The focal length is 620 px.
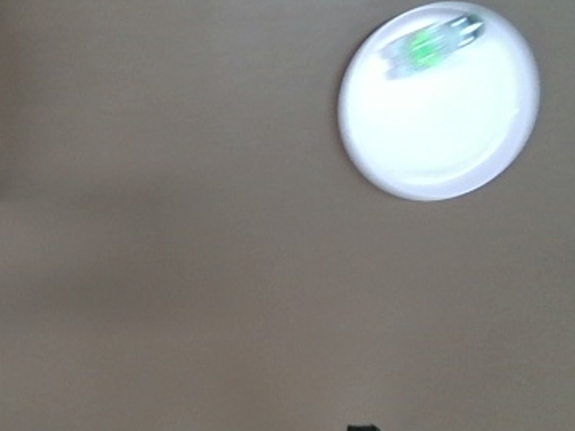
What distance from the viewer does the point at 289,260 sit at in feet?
2.120

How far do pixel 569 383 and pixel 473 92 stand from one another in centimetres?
34.0

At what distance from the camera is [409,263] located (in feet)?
2.178

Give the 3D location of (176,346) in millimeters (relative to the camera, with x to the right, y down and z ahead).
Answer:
(-118, 140, 652)

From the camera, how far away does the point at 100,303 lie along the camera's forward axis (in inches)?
24.83

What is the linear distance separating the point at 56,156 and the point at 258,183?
203 millimetres

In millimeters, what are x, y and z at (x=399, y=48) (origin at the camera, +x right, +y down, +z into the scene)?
(102, -155, 595)

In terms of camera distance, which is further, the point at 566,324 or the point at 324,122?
the point at 566,324

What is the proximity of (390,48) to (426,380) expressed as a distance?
1.161ft

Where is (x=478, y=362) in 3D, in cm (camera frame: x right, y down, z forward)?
(20.3, 15.9, 69.9)

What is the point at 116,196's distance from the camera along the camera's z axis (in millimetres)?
608

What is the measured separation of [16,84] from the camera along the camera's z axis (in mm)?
571

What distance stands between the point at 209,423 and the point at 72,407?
150 mm

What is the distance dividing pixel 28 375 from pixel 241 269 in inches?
10.16

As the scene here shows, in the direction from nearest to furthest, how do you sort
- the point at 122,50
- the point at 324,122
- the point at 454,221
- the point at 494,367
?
1. the point at 122,50
2. the point at 324,122
3. the point at 454,221
4. the point at 494,367

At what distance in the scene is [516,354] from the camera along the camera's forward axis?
703 millimetres

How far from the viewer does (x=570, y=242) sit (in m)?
0.681

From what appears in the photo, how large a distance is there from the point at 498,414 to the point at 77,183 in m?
0.520

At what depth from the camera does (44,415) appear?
0.650m

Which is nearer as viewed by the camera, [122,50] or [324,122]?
[122,50]

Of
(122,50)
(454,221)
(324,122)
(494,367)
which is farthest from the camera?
(494,367)

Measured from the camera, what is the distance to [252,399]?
0.676 m

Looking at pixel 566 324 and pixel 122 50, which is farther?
pixel 566 324
